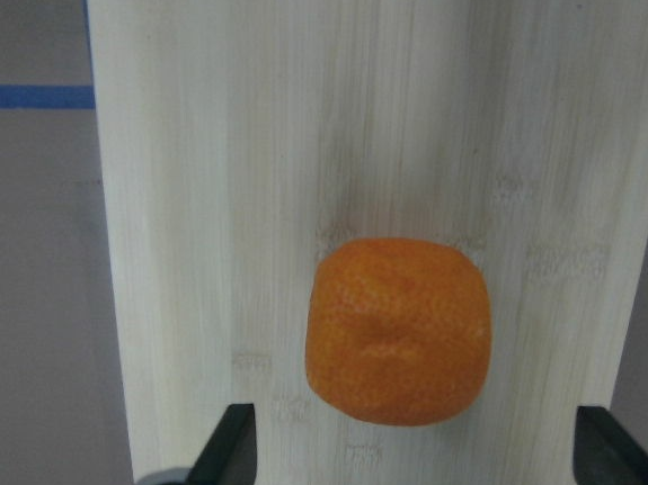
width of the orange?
about 0.065 meters

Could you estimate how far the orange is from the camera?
about 0.177 meters

